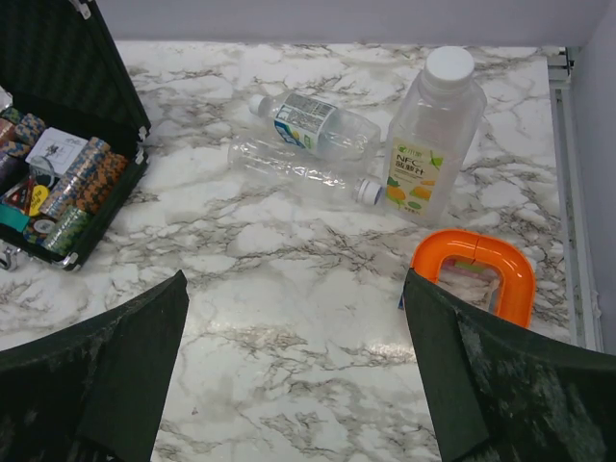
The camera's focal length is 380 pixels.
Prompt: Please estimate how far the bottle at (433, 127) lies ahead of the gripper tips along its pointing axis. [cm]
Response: 20.5 cm

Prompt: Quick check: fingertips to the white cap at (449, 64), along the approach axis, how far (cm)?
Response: 21.8 cm

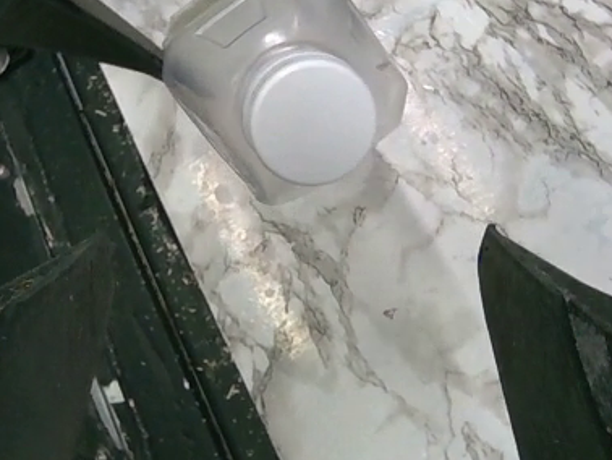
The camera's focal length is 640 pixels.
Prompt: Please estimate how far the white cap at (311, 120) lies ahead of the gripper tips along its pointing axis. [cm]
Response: 4.9 cm

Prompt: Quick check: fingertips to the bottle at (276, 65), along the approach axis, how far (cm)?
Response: 6.1 cm

